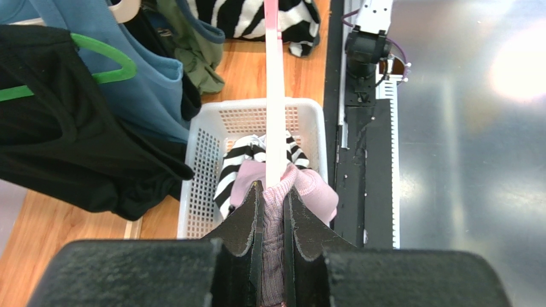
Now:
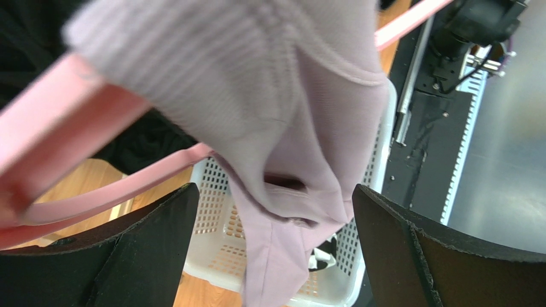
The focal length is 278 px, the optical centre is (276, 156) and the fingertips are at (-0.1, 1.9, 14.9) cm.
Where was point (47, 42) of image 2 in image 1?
[73, 108]
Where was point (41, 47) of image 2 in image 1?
[69, 113]
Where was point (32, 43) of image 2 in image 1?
[64, 111]
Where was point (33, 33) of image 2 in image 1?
[66, 104]
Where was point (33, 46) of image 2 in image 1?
[64, 113]
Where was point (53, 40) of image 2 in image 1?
[76, 106]
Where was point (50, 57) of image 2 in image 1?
[73, 120]
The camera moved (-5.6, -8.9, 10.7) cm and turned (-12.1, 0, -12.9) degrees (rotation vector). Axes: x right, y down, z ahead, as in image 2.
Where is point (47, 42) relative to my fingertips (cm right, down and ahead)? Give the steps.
In image 1: (73, 108)
Lens distortion: small
Corrected for the turn = (73, 108) rotated by (12.1, 0, 12.9) degrees = (81, -5)
Parallax in y = -5 - 42 = -47 px
Pixels from centre = -5 - 156 = -161 px
Depth = (focal length × move down - pixels from centre × move ahead) / parallax = (278 × (-8.9) - (-161) × 10.7) / (-47) = (-2474.2 - (-1722.7)) / (-47) = -751.5 / (-47) = 16.0 cm
Right of the camera ≈ -13.4 cm
Down from the camera ≈ -6.6 cm
Offset = (right, down, depth) - fingertips = (-13.4, -6.6, 16.0) - (-0.1, 1.9, 14.9) = (-13.3, -8.5, 1.1) cm
Between the fingers? no
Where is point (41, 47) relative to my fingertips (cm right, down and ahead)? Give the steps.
In image 1: (69, 113)
Lens distortion: small
Corrected for the turn = (69, 113) rotated by (12.1, 0, 12.9) degrees = (76, 0)
Parallax in y = 0 - 47 = -47 px
Pixels from centre = 0 - 156 = -156 px
Depth = (focal length × move down - pixels from centre × move ahead) / parallax = (278 × (-8.9) - (-156) × 10.7) / (-47) = (-2474.2 - (-1669.2)) / (-47) = -805 / (-47) = 17.1 cm
Right of the camera ≈ -14.7 cm
Down from the camera ≈ -6.7 cm
Offset = (right, down, depth) - fingertips = (-14.7, -6.7, 17.1) - (-0.1, 1.9, 14.9) = (-14.6, -8.6, 2.2) cm
Between the fingers? no
